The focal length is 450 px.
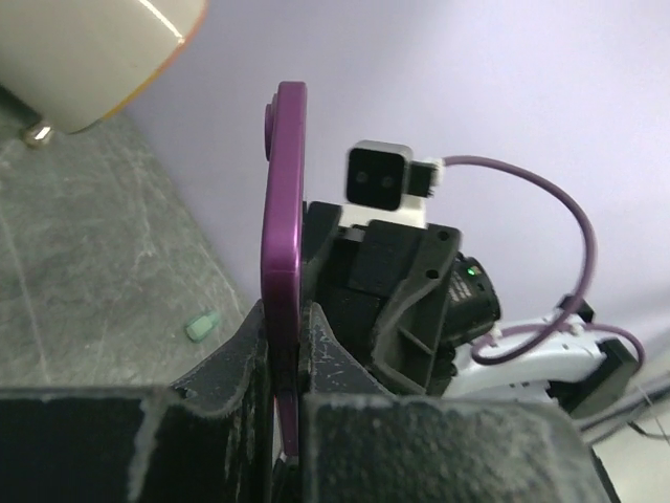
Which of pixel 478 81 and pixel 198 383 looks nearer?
pixel 198 383

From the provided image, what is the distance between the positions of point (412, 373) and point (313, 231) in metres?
0.102

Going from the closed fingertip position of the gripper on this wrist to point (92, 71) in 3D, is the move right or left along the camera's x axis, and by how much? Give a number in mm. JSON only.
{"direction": "left", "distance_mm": 219}

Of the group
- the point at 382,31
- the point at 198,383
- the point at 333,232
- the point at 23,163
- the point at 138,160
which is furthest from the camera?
the point at 382,31

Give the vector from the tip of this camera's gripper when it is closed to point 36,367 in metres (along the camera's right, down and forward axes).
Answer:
(-0.224, 0.074, 0.195)

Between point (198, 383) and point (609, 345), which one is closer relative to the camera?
point (198, 383)

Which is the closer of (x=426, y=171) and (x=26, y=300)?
(x=426, y=171)

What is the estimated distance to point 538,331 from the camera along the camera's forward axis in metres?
0.464

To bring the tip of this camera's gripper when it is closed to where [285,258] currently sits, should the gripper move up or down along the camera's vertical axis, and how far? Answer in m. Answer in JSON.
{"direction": "up", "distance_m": 0.017}

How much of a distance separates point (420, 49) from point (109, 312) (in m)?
0.620

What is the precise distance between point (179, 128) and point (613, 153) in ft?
2.483

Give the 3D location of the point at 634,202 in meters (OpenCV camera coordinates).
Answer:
(0.516, -0.084, 0.801)

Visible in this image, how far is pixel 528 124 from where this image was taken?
0.771 metres

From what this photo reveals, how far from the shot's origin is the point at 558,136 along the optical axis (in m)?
0.776

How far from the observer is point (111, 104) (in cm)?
44.7

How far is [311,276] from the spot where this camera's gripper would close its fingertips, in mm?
105

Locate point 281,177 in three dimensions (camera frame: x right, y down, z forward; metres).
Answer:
(-0.012, -0.017, 0.102)

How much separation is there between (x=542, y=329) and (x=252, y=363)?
429 millimetres

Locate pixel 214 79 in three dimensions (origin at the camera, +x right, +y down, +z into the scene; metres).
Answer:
(-0.215, -0.305, 0.790)

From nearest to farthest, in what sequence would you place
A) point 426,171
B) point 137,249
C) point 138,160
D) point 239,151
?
1. point 426,171
2. point 137,249
3. point 138,160
4. point 239,151

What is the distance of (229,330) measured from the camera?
66.9cm

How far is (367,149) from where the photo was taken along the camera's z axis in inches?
12.21

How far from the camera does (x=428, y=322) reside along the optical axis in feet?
0.853

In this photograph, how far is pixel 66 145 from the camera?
1.795ft

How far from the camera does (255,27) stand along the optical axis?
768 mm

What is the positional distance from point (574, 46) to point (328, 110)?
0.409 m

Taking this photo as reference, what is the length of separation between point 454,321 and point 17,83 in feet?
1.523
